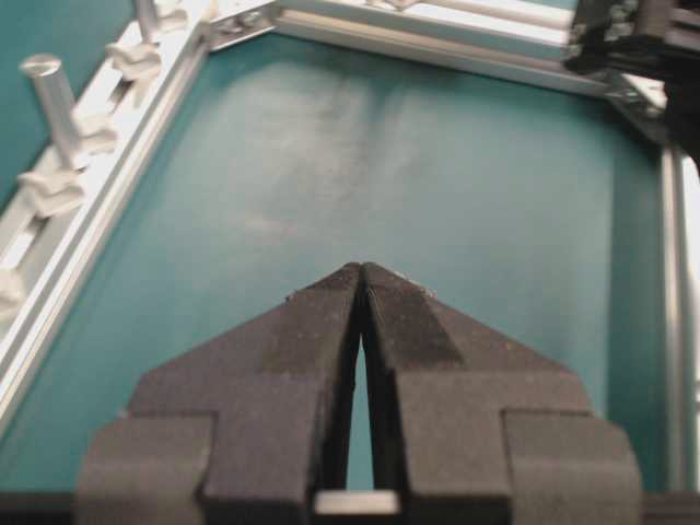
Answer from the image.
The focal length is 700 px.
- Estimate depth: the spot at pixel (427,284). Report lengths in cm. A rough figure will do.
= 29
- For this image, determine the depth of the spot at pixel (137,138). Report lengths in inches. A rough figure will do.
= 12
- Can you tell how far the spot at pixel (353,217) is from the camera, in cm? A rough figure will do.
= 31
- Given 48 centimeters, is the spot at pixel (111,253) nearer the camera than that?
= yes
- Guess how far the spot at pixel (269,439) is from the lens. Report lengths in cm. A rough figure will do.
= 7
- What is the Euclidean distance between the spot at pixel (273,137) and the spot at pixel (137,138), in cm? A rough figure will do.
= 7
